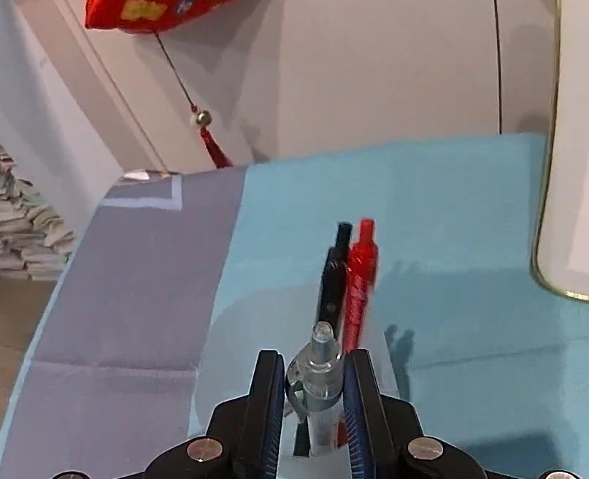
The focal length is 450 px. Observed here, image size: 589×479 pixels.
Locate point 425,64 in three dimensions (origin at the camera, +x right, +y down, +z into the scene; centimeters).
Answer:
(15.5, -21.0, 49.5)

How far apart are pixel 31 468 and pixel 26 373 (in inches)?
3.34

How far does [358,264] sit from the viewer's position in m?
0.144

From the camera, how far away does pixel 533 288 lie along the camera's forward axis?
0.782ft

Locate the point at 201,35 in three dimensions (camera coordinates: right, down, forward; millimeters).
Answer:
(-118, -256, 516)

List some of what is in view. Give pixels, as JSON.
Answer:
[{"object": "clear pen", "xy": [320, 391]}]

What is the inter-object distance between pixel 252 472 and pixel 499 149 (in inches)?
12.37

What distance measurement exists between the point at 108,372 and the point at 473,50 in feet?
1.628

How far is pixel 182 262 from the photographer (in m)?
0.341

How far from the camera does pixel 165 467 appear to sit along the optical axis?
0.239 ft

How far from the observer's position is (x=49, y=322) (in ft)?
1.125

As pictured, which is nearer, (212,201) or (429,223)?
(429,223)

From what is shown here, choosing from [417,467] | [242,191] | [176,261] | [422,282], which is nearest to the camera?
[417,467]

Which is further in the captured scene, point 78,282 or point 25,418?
point 78,282

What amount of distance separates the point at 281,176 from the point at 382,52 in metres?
0.241

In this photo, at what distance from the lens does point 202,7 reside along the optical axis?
1.367 ft

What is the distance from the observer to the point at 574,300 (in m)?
0.224

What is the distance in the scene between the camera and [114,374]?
29.0cm
